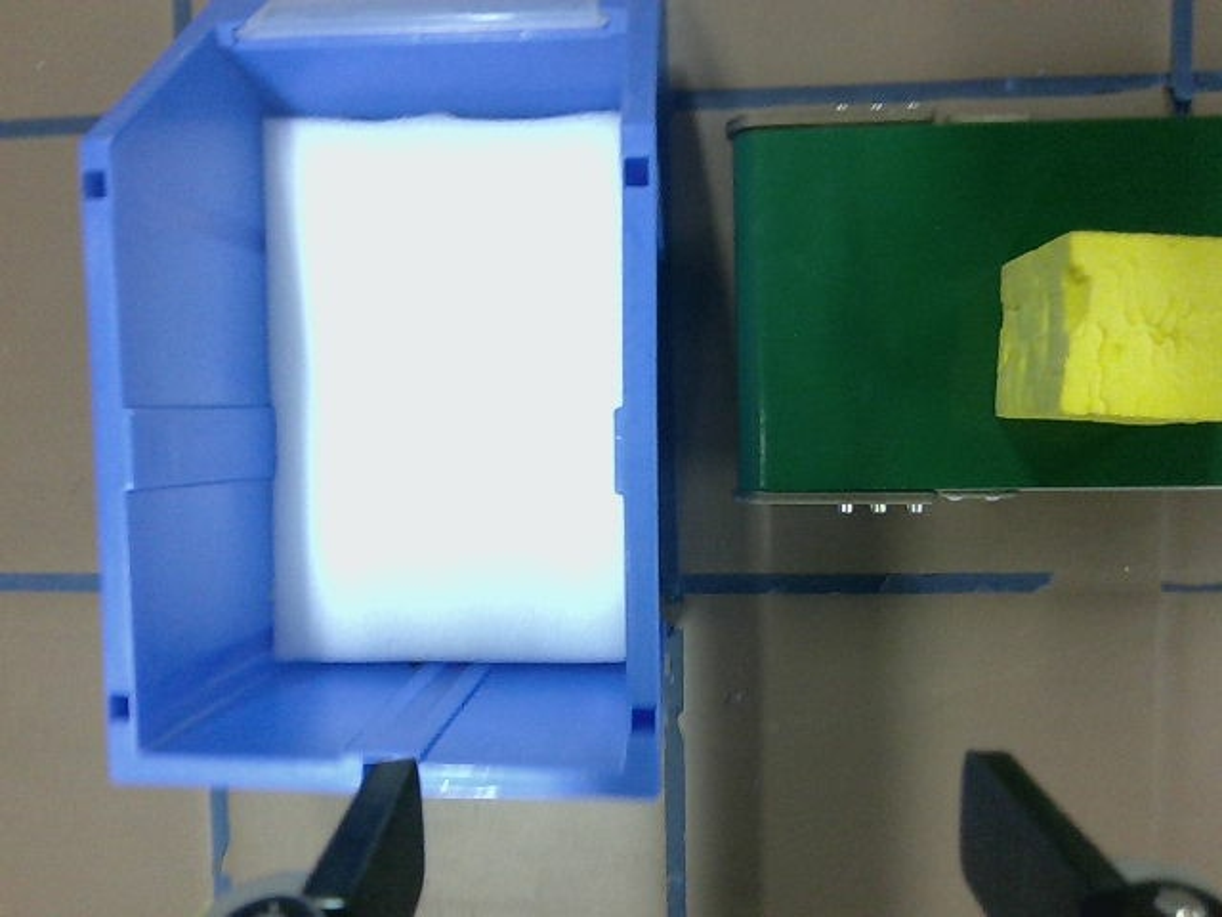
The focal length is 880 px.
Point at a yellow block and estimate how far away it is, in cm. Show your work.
Location: (1116, 325)
Opposite edges: (1109, 232), (1109, 423)
Size in pixels = 423 - 232 = 191 px
Physical size ≈ 6.4 cm
Depth = focal length * physical size / size in pixels = 880 * 6.4 / 191 = 29.5 cm
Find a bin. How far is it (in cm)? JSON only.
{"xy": [172, 461], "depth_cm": 34.1}
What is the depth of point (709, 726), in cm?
44.0
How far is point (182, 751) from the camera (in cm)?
32.2
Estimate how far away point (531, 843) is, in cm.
45.1
